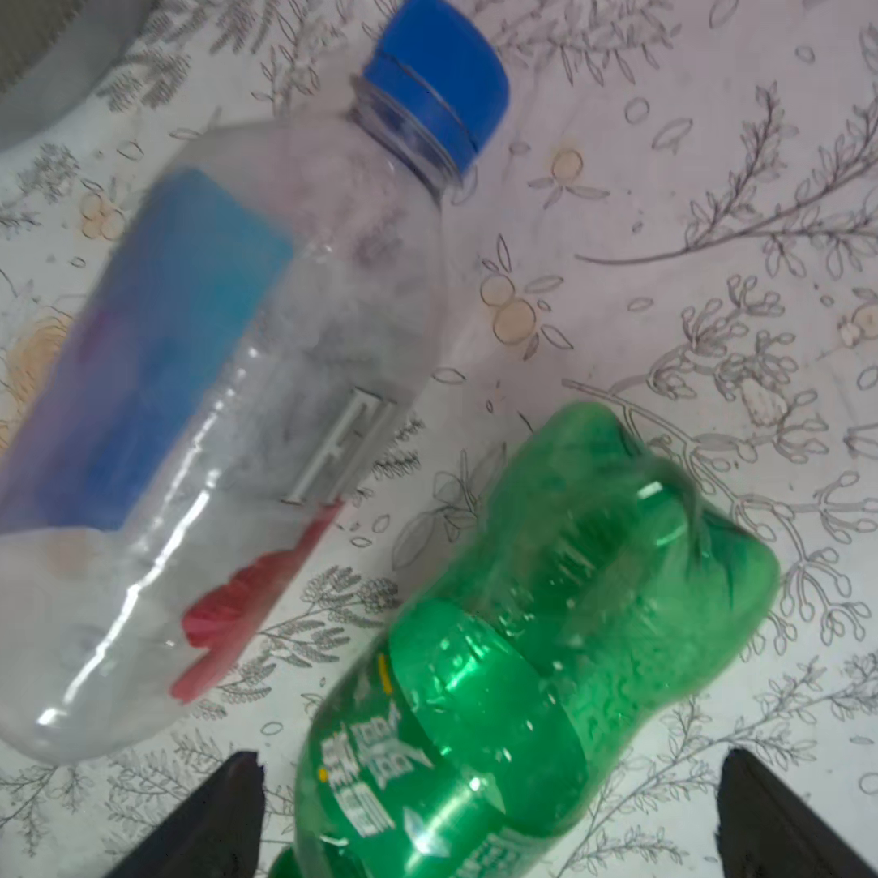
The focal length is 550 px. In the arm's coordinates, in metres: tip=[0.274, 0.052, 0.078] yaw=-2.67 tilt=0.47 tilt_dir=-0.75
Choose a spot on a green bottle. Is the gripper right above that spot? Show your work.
Green bottle: at (524, 674)
Spot straight below the gripper: (500, 772)
Offset right in the picture: about 0.004 m
Offset up in the picture: about 0.016 m
Picture right, in the arm's axes = (cos(yaw), sin(yaw)) = (cos(-2.67), sin(-2.67)) = (-0.891, -0.454)
Picture up, in the arm's axes = (-sin(yaw), cos(yaw)) = (0.454, -0.891)
Move = offset right * picture right + offset up * picture up = 0.004 * (-0.891, -0.454) + 0.016 * (0.454, -0.891) = (0.004, -0.016) m
New position = tip + move = (0.274, 0.052) + (0.004, -0.016) = (0.278, 0.036) m
Distance to move = sqrt(0.004^2 + (-0.016)^2) = 0.016 m
Lined up (within 0.02 m)? 0.016 < 0.02, so yes
